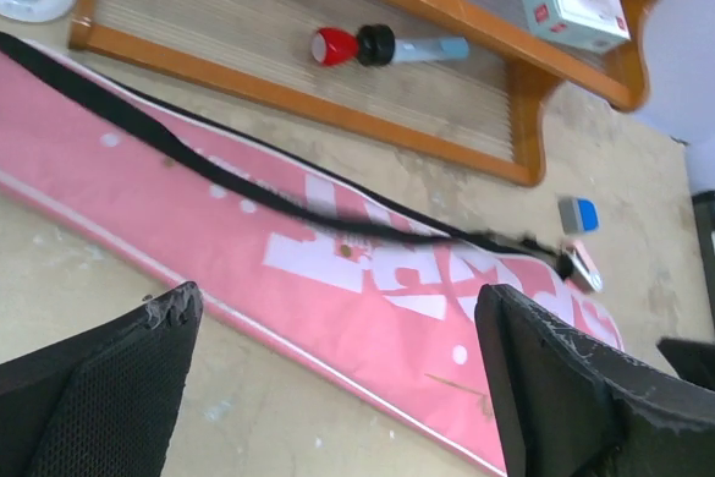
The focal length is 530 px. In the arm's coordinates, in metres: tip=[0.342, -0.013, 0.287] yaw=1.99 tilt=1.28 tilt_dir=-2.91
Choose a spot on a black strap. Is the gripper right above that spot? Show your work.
Black strap: pixel (73, 85)
Where the gripper would land: (149, 367)
Error right in the image ≈ -0.085 m
Error up in the image ≈ 0.177 m
Image right, in the arm's axes = (cos(yaw), sin(yaw)) = (cos(1.99), sin(1.99)) = (-0.407, 0.913)
Image up, in the arm's axes = (-sin(yaw), cos(yaw)) = (-0.913, -0.407)
Move = error right × image right + error up × image up = -0.085 × (-0.407, 0.913) + 0.177 × (-0.913, -0.407) = (-0.127, -0.150) m
Target = tip + move = (0.342, -0.013) + (-0.127, -0.150) = (0.215, -0.163) m
Distance to move = √((-0.127)² + (-0.150)²) = 0.197 m
Lined up (within 0.02 m)? 0.197 ≥ 0.02, so no
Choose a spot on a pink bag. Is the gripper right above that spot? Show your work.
Pink bag: pixel (353, 303)
Where the gripper would land: (149, 367)
Error right in the image ≈ 0.135 m
Error up in the image ≈ 0.053 m
Image right, in the arm's axes = (cos(yaw), sin(yaw)) = (cos(1.99), sin(1.99)) = (-0.407, 0.913)
Image up, in the arm's axes = (-sin(yaw), cos(yaw)) = (-0.913, -0.407)
Move = error right × image right + error up × image up = 0.135 × (-0.407, 0.913) + 0.053 × (-0.913, -0.407) = (-0.103, 0.102) m
Target = tip + move = (0.342, -0.013) + (-0.103, 0.102) = (0.239, 0.089) m
Distance to move = √((-0.103)² + 0.102²) = 0.145 m
Lined up (within 0.02 m)? 0.145 ≥ 0.02, so no
